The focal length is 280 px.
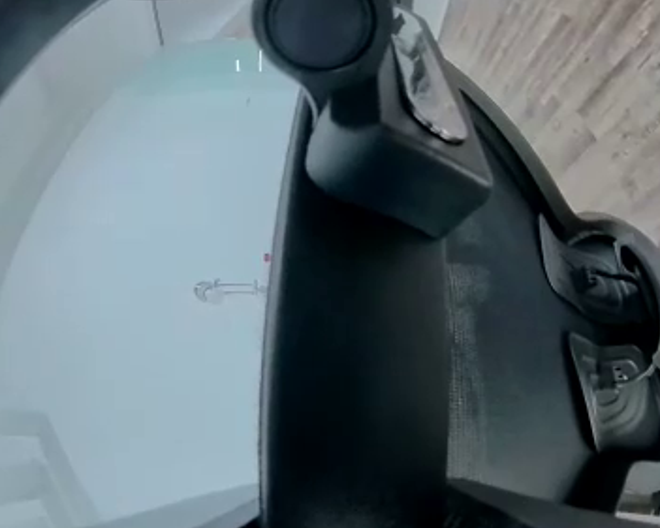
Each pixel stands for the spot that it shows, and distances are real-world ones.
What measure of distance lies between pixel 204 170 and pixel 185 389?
1011 millimetres

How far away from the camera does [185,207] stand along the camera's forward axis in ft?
4.06

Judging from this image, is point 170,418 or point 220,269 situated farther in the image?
point 220,269

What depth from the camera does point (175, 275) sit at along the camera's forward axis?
106.6 centimetres

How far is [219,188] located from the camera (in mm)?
1297

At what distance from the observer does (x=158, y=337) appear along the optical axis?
94.0cm

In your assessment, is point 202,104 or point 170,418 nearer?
point 170,418

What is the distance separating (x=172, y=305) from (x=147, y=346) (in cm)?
17.5

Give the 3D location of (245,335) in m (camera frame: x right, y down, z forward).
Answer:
(-0.297, 0.238, 0.952)

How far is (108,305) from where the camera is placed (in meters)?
1.00

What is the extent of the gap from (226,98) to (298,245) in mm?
2030

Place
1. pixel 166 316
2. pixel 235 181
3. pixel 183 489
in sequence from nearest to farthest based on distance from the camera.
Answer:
1. pixel 183 489
2. pixel 166 316
3. pixel 235 181

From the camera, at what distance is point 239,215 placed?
1.22 m

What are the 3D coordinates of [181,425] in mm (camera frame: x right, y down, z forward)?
(-509, 501, 787)

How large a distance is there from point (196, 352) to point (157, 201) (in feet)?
2.48

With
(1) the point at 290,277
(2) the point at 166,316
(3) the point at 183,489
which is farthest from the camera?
(2) the point at 166,316

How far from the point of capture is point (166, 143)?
1.48 m

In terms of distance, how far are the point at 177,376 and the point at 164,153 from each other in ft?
3.85

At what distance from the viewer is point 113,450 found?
73.5cm

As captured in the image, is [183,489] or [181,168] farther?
[181,168]

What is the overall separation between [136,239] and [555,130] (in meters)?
1.88

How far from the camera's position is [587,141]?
0.90m

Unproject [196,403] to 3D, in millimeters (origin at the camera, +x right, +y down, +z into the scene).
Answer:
(-457, 436, 827)
